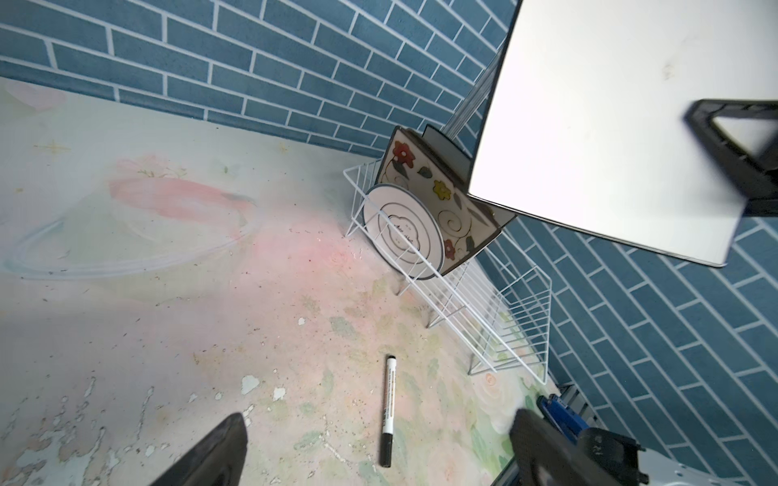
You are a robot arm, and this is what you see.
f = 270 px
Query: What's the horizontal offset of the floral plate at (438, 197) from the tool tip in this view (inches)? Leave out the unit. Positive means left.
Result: -4.0
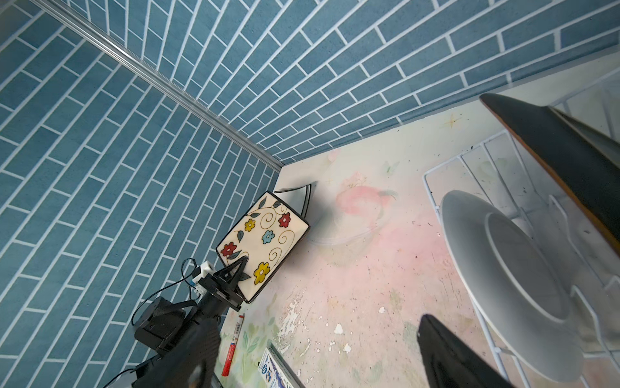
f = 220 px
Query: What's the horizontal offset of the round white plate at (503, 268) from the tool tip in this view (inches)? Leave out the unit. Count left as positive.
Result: -6.7
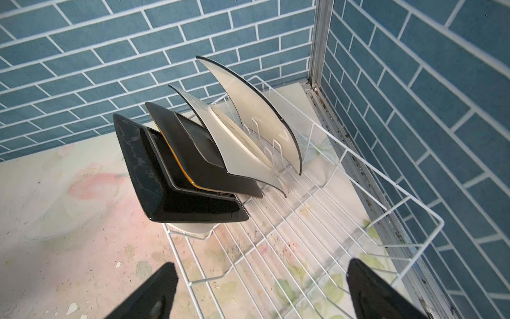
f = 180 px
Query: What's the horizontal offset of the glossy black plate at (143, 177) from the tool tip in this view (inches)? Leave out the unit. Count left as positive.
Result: 5.3
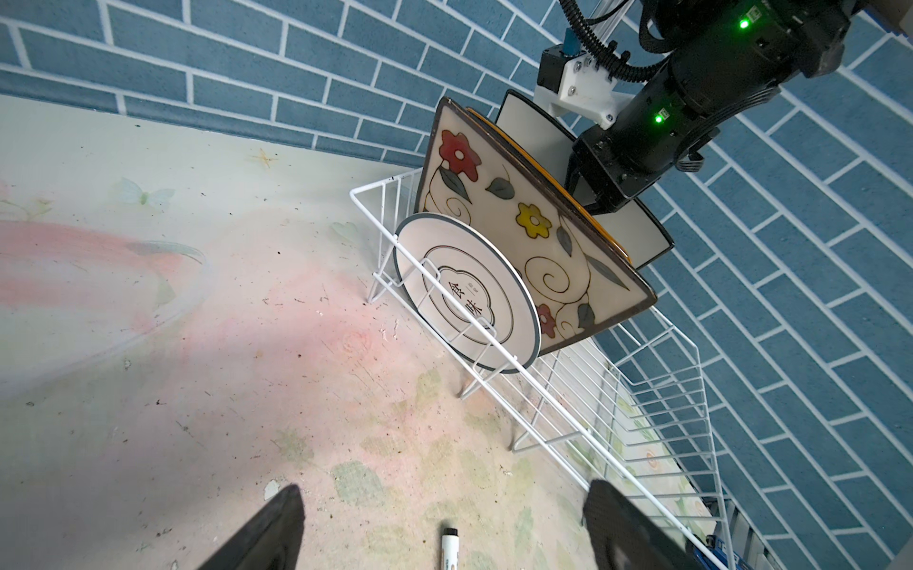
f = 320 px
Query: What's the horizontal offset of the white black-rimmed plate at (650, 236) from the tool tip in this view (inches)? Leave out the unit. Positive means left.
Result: -7.5
